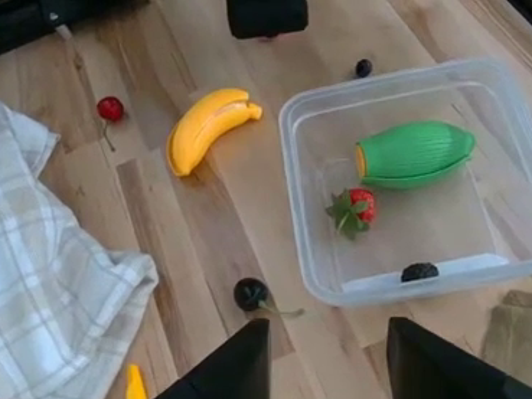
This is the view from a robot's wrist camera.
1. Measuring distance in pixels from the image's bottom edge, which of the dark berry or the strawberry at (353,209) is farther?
the strawberry
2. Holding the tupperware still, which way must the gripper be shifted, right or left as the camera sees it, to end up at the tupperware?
right
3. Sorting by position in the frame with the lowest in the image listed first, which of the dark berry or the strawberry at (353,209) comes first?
the dark berry
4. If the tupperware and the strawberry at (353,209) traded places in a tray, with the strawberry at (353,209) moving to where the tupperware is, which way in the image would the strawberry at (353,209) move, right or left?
right
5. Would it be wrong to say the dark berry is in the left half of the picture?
yes
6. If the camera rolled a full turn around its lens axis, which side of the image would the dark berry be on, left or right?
right
